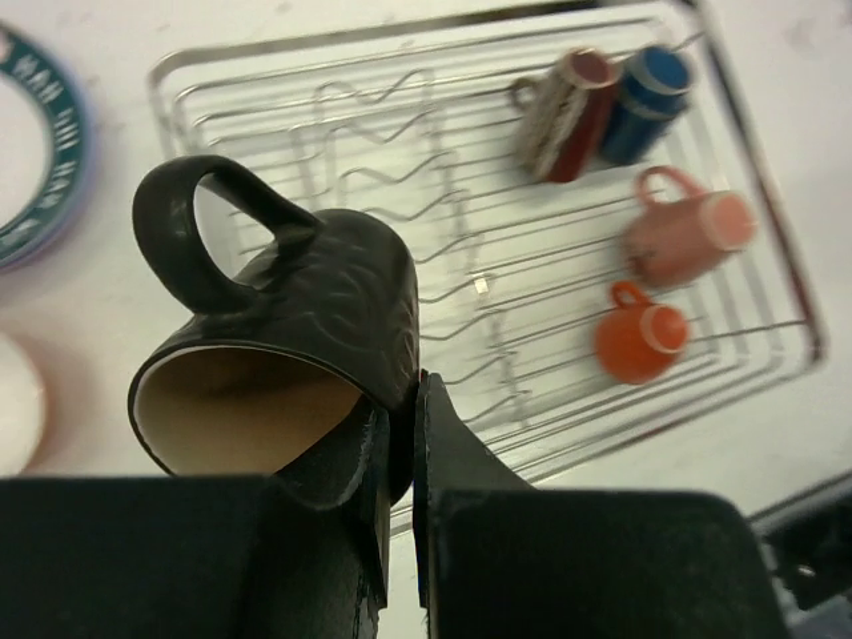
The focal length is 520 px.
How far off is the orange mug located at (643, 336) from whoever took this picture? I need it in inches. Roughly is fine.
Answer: Around 15 in
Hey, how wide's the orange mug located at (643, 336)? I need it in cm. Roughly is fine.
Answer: Around 6 cm
